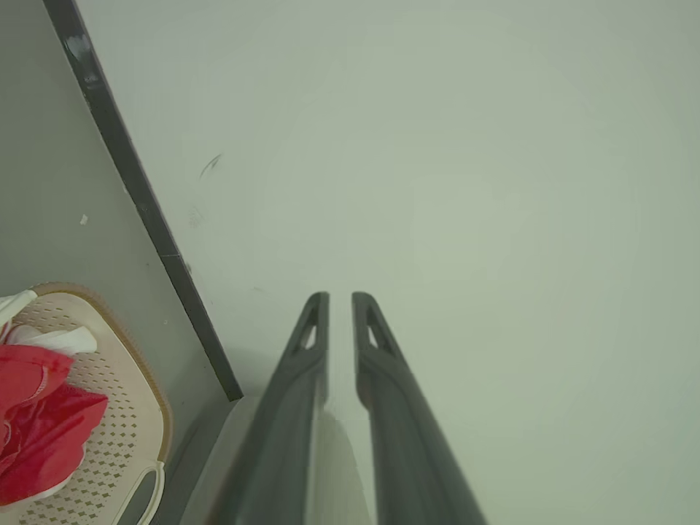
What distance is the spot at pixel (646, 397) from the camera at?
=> 68.1 cm.
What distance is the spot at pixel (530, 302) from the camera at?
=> 62.6 cm.
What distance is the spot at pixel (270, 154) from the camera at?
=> 55.5 cm.
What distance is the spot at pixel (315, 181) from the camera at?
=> 57.2 cm.
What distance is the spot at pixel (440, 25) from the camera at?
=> 43.1 cm.
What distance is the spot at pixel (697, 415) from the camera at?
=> 67.3 cm.
